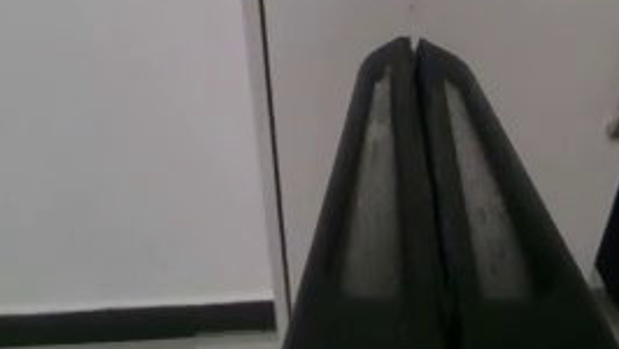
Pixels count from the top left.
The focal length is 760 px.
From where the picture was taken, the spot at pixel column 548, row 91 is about 50 centimetres away.
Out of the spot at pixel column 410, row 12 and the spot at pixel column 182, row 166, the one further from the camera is the spot at pixel column 182, row 166.
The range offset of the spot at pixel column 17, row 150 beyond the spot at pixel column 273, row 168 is 39 centimetres.
